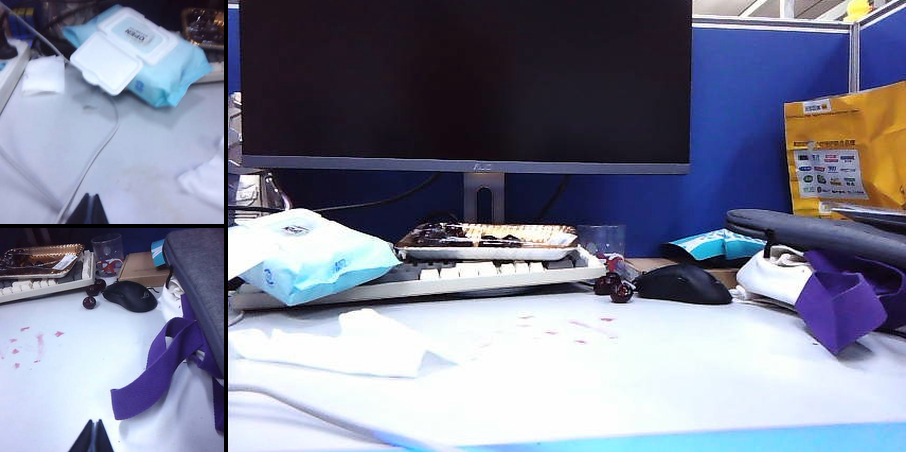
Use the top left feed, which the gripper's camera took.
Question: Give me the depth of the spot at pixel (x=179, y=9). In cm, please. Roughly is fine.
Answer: Somewhere near 50 centimeters.

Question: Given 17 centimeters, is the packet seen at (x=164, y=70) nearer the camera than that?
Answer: no

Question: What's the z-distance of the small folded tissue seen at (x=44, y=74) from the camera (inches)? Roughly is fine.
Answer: 15 inches or so.

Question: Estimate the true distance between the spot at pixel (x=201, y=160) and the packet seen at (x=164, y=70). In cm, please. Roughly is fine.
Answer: Around 13 centimeters.

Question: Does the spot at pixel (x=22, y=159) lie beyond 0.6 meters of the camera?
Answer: no

